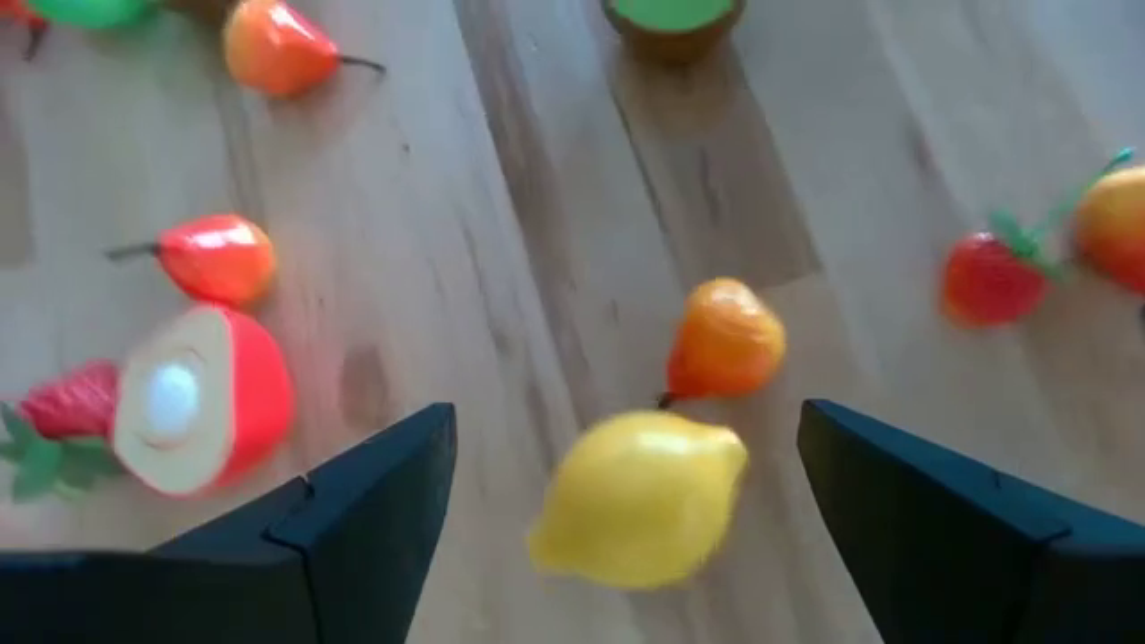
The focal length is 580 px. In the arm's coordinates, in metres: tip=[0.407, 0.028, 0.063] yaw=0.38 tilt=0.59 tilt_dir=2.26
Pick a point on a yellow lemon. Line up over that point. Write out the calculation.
Yellow lemon: at (639, 498)
Where the gripper would land: (656, 426)
Gap right in the image ~ -0.004 m
Gap up in the image ~ -0.017 m
Image right, in the arm's axes = (cos(yaw), sin(yaw)) = (cos(0.38), sin(0.38)) = (0.929, 0.371)
Image up, in the arm's axes = (-sin(yaw), cos(yaw)) = (-0.371, 0.929)
Move = gap right * image right + gap up * image up = -0.004 * (0.929, 0.371) + (-0.017) * (-0.371, 0.929) = (0.003, -0.017) m
Goal = tip + move = (0.407, 0.028) + (0.003, -0.017) = (0.410, 0.011) m
Length of the move = sqrt(0.003**2 + (-0.017)**2) = 0.017 m
Lined up before the move (within 0.02 m)? 0.017 < 0.02, so yes
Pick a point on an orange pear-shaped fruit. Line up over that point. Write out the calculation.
Orange pear-shaped fruit: at (725, 340)
Where the gripper would land: (656, 426)
Gap right in the image ~ 0.018 m
Gap up in the image ~ 0.023 m
Image right, in the arm's axes = (cos(yaw), sin(yaw)) = (cos(0.38), sin(0.38)) = (0.929, 0.371)
Image up, in the arm's axes = (-sin(yaw), cos(yaw)) = (-0.371, 0.929)
Move = gap right * image right + gap up * image up = 0.018 * (0.929, 0.371) + 0.023 * (-0.371, 0.929) = (0.008, 0.028) m
Goal = tip + move = (0.407, 0.028) + (0.008, 0.028) = (0.415, 0.056) m
Length of the move = sqrt(0.008**2 + 0.028**2) = 0.029 m
Lined up before the move (within 0.02 m)? 0.029 >= 0.02, so no
